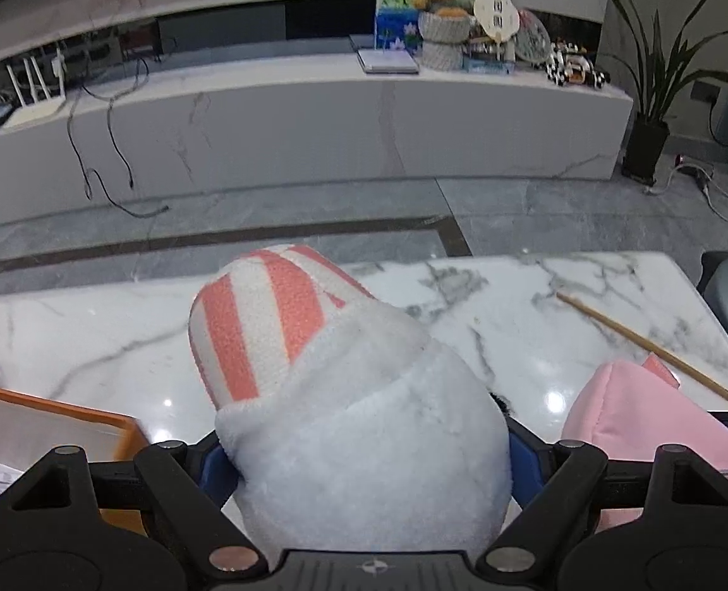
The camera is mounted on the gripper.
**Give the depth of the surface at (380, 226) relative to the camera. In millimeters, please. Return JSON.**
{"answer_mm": 1165}

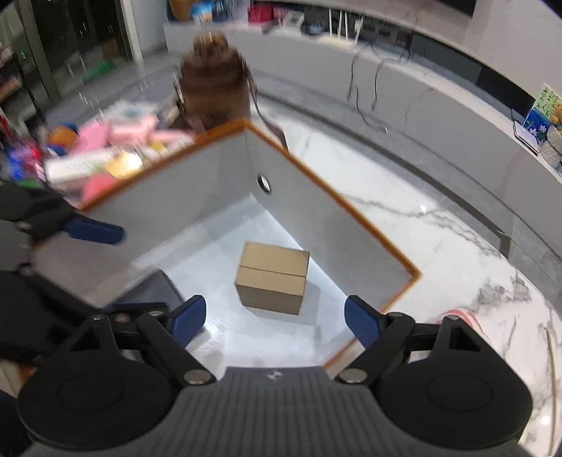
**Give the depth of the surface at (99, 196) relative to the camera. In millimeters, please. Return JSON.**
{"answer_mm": 193}

